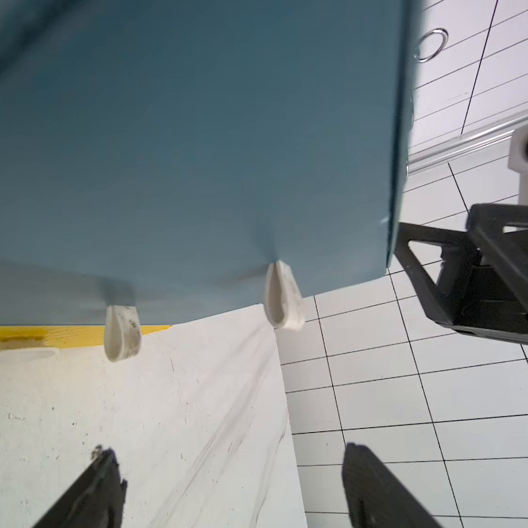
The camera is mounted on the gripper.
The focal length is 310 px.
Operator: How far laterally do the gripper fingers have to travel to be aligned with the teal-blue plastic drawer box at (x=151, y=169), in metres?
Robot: left by 0.011 metres
